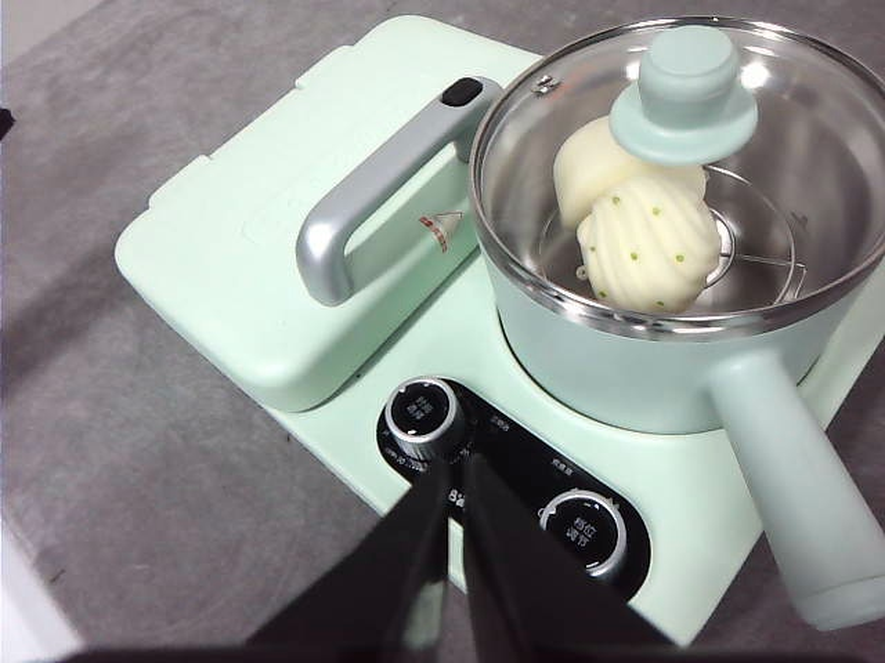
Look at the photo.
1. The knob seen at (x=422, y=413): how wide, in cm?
3.2 centimeters
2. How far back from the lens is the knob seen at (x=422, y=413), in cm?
27.4 centimeters
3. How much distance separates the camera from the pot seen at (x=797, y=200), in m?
0.271 meters
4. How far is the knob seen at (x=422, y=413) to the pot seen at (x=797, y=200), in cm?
18.7 centimeters
